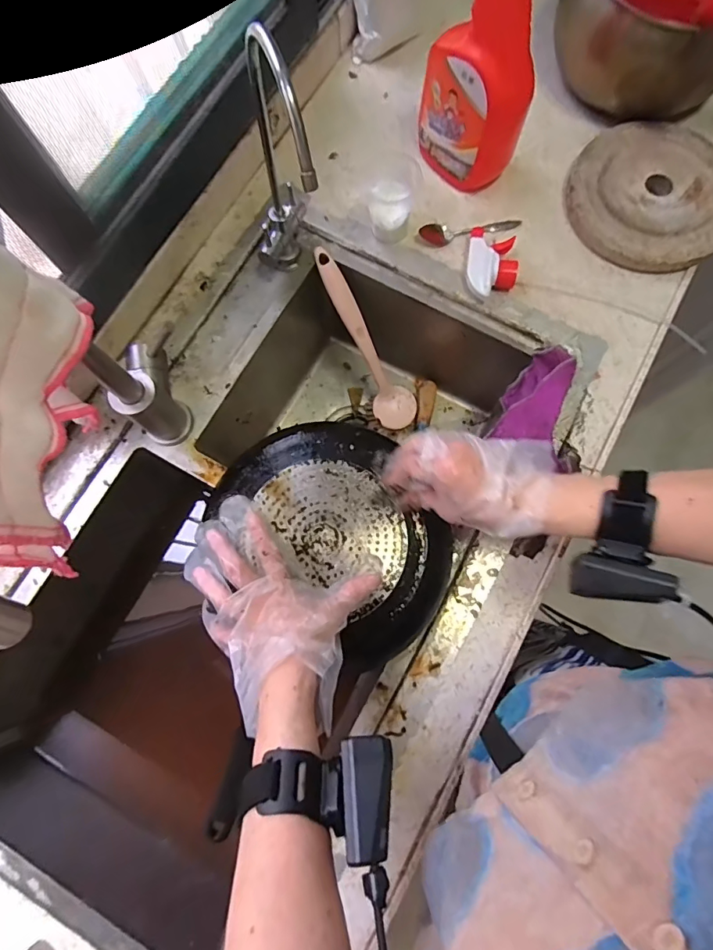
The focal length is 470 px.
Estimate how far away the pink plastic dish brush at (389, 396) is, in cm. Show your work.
Edges: (323, 248), (394, 431)
Actual size parallel to the image plane ≈ 27.1 cm
Apparent size = √((394 - 323)² + (431 - 248)²) = 196 px
Depth = focal length × actual size / apparent size = 470 × 27.1 / 196 = 65.0 cm
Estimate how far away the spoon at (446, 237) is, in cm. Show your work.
Edges: (418, 230), (520, 226)
Actual size parallel to the image plane ≈ 12.8 cm
Apparent size = √((520 - 418)² + (230 - 226)²) = 102 px
Depth = focal length × actual size / apparent size = 470 × 12.8 / 102 = 59.0 cm
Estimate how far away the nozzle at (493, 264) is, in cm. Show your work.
Edges: (479, 228), (479, 298)
Actual size parallel to the image plane ≈ 8.6 cm
Apparent size = 298 - 228 = 70 px
Depth = focal length × actual size / apparent size = 470 × 8.6 / 70 = 57.7 cm
